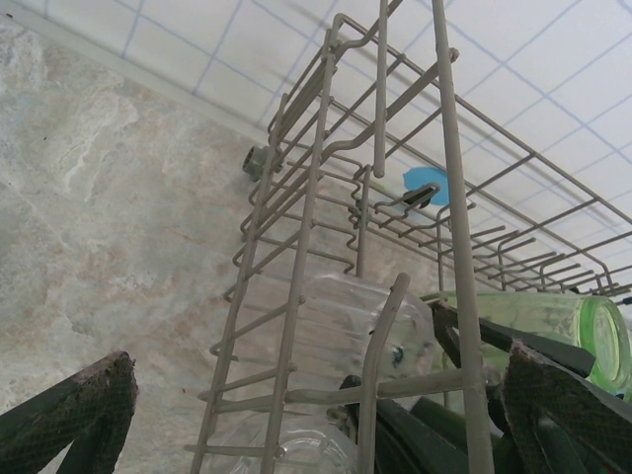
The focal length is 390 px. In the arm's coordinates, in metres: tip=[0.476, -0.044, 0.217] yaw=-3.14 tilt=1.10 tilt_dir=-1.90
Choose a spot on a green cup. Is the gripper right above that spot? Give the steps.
Green cup: pixel (552, 321)
Going straight down, the gripper lands at: (147, 428)
Error right in the image: about 0.209 m
Error up in the image: about 0.060 m
Image right, in the arm's axes = (cos(yaw), sin(yaw)) = (cos(-3.14), sin(-3.14)) = (-1.000, -0.002)
Image up, in the arm's axes = (-sin(yaw), cos(yaw)) = (0.002, -1.000)
Move = error right * image right + error up * image up = 0.209 * (-1.000, -0.002) + 0.060 * (0.002, -1.000) = (-0.209, -0.060) m
New position = tip + move = (0.476, -0.044) + (-0.209, -0.060) = (0.267, -0.104) m
Distance to move = sqrt((-0.209)^2 + (-0.060)^2) = 0.217 m
Lined up (within 0.02 m)? 0.217 >= 0.02, so no
